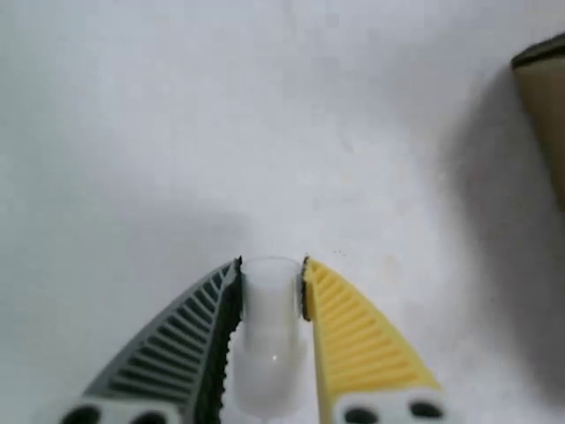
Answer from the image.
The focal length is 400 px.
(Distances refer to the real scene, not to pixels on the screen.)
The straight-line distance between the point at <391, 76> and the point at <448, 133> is 0.03 m.
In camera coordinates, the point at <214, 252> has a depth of 0.16 m.
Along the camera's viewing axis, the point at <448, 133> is 0.14 m out.
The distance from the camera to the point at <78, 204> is 0.16 m.
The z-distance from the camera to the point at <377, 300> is 0.16 m.
